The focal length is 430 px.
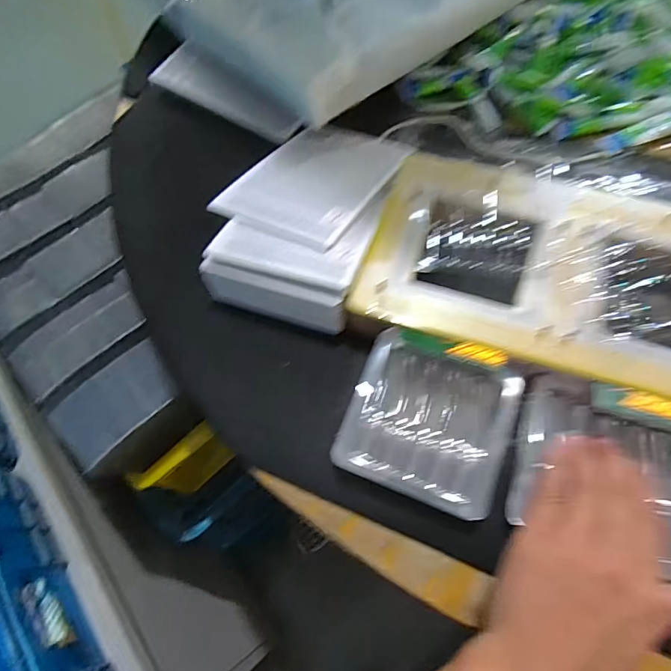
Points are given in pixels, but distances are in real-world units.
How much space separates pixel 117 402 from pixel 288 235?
10.94 inches

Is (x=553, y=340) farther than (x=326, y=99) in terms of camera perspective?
No

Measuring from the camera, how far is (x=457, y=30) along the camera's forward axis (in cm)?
44.4

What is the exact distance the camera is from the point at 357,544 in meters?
0.289

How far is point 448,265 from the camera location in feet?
1.093

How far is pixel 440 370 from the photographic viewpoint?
309 millimetres

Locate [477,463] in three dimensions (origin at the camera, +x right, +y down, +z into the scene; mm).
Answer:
(95, 86, 281)

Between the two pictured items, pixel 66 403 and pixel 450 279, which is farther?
pixel 66 403

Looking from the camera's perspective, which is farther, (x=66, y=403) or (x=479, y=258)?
(x=66, y=403)

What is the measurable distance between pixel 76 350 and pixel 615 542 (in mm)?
525

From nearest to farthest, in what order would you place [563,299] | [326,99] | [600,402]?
1. [600,402]
2. [563,299]
3. [326,99]

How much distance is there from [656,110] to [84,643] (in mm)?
743

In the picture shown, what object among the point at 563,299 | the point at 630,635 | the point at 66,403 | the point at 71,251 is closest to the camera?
the point at 630,635

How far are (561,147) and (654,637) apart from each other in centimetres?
40.0

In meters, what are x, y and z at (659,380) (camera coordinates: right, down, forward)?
(0.214, 0.030, 0.277)

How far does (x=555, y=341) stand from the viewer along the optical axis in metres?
0.295

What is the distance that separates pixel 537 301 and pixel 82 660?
1.636 ft

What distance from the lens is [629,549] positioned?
224mm

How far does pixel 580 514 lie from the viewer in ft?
0.759

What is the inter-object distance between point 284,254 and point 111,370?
0.905ft

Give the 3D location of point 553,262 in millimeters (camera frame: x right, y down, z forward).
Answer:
(165, -55, 322)

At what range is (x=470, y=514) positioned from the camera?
0.854 feet

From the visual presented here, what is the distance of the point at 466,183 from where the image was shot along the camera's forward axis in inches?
14.13
